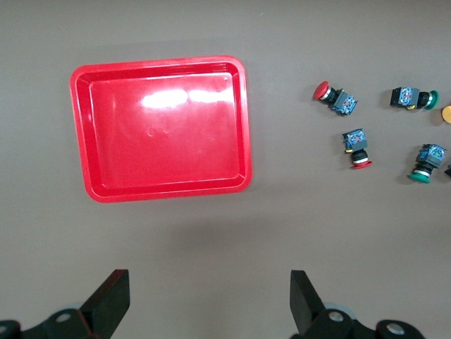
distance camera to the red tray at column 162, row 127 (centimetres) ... 55
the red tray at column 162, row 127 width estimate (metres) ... 0.33
